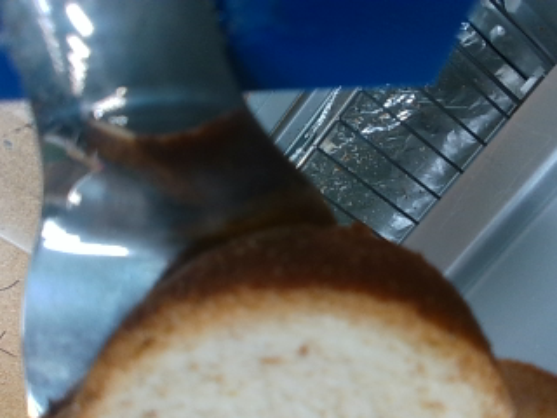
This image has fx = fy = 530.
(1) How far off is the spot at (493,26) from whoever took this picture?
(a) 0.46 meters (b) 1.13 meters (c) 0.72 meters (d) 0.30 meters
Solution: d
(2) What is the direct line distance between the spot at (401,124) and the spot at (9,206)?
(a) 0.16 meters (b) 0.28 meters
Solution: b
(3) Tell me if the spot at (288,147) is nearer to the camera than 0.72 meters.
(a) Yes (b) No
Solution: a
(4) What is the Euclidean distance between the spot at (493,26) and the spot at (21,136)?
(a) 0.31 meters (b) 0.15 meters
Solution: a
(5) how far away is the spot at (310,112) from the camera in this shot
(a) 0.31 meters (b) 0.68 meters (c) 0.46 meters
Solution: a
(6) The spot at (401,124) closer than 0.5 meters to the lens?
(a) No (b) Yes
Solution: b
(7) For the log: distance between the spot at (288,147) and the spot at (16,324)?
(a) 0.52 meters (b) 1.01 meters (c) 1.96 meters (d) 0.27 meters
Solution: d
